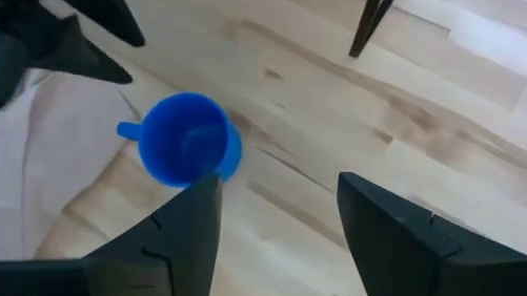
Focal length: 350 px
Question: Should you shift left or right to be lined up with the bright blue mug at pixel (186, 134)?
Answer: That's left.

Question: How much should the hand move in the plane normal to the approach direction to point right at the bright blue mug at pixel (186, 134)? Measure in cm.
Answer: Shift 9.3cm left and 9.1cm down.

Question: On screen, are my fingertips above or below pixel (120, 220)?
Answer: The fingertips appear above pixel (120, 220) in the camera image.

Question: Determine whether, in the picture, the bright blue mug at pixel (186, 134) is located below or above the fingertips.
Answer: The bright blue mug at pixel (186, 134) appears above the fingertips in the picture.

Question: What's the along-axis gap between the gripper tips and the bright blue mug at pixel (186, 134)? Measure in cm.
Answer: Approx. 27.8cm.

